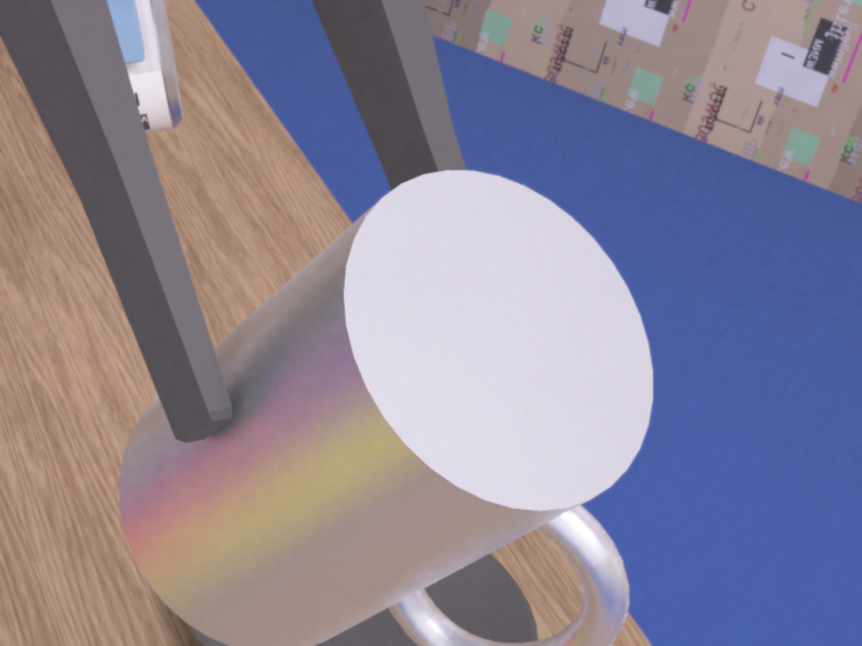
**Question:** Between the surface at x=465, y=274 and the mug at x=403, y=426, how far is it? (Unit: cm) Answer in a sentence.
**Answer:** A string stretched from the mug at x=403, y=426 to the surface at x=465, y=274 would measure 3.9 cm.

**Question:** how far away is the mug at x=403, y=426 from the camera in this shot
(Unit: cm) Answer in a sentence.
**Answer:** From where the picture was taken, the mug at x=403, y=426 is about 34.4 cm away.

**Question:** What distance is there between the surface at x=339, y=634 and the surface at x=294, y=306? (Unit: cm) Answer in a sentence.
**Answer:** Taking depth into account, the surface at x=339, y=634 and the surface at x=294, y=306 are 51.8 cm apart.

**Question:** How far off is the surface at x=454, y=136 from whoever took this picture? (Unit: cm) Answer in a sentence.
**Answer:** In camera coordinates, the surface at x=454, y=136 has a depth of 44.5 cm.

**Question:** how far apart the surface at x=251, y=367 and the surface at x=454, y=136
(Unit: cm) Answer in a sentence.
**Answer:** The vector from the surface at x=251, y=367 to the surface at x=454, y=136 has a length of 9.5 cm.

